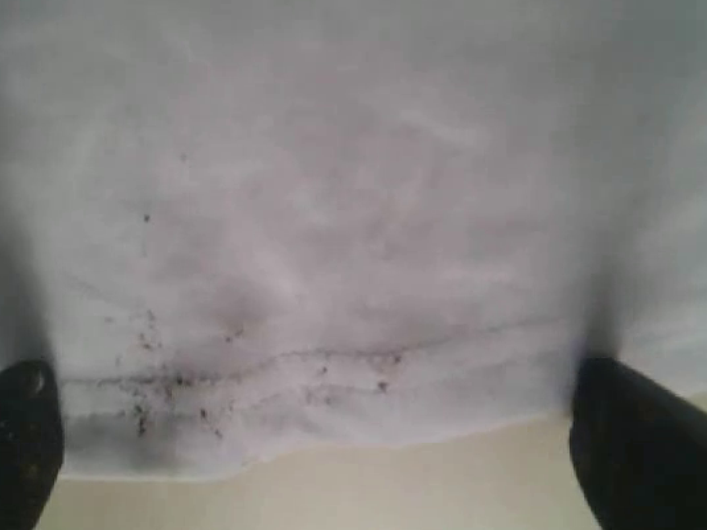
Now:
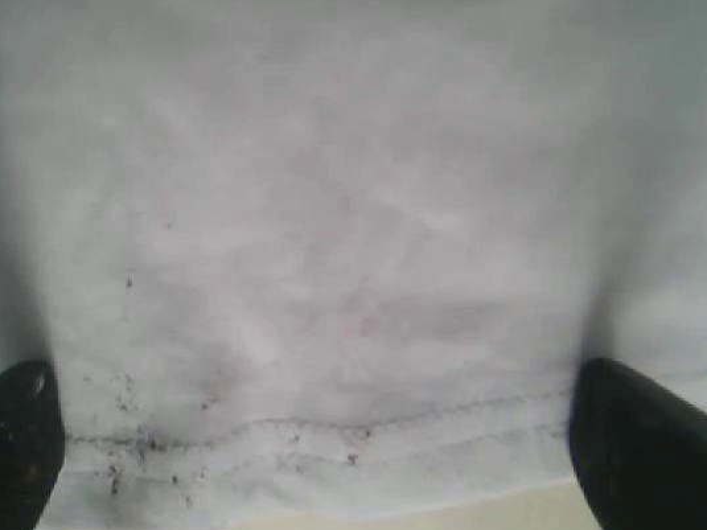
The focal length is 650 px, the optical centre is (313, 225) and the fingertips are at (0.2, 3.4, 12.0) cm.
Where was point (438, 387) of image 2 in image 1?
[465, 310]
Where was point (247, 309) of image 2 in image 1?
[268, 239]
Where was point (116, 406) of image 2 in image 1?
[140, 345]
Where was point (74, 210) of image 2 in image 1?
[82, 145]
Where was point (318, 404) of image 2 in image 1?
[344, 333]
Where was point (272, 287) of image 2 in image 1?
[292, 215]
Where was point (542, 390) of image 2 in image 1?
[570, 310]
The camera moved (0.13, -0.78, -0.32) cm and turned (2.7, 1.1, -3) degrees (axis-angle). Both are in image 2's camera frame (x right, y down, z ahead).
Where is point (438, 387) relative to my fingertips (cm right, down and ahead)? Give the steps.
In image 1: (465, 310)
Lens distortion: small
With the camera's turn undone = (465, 310) rotated by (-2.7, -1.1, 3) degrees = (448, 348)
Disparity in y = 348 - 387 = -39 px
Pixels from centre = 348 - 225 = 123 px
Depth = (focal length × move down - pixels from centre × move ahead) / disparity = (650 × (-0.78) - 123 × (-0.32)) / (-39) = (-507 - (-39.36)) / (-39) = -467.64 / (-39) = 12.0 cm
Right of the camera = (x - centre x) × depth / focal length = (438 - 313) × 12.0 / 650 = 2.3 cm
Down from the camera = (y - centre y) × depth / focal length = (387 - 225) × 12.0 / 650 = 3.0 cm
From the fingertips = (right, down, depth) - fingertips = (2.3, 3.0, 12.0) - (0.2, 3.4, 12.0) = (2.1, -0.4, 0.0) cm
Between the fingers? maybe
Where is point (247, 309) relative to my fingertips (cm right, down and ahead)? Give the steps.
In image 1: (268, 239)
Lens distortion: small
With the camera's turn undone = (268, 239) rotated by (-2.7, -1.1, 3) degrees = (254, 267)
Disparity in y = 267 - 309 = -42 px
Pixels from centre = 267 - 225 = 42 px
Depth = (focal length × move down - pixels from centre × move ahead) / disparity = (650 × (-0.78) - 42 × (-0.32)) / (-42) = (-507 - (-13.44)) / (-42) = -493.56 / (-42) = 11.8 cm
Right of the camera = (x - centre x) × depth / focal length = (247 - 313) × 11.8 / 650 = -1.2 cm
Down from the camera = (y - centre y) × depth / focal length = (309 - 225) × 11.8 / 650 = 1.5 cm
From the fingertips = (right, down, depth) - fingertips = (-1.2, 1.5, 11.8) - (0.2, 3.4, 12.0) = (-1.4, -1.9, -0.2) cm
Between the fingers? maybe
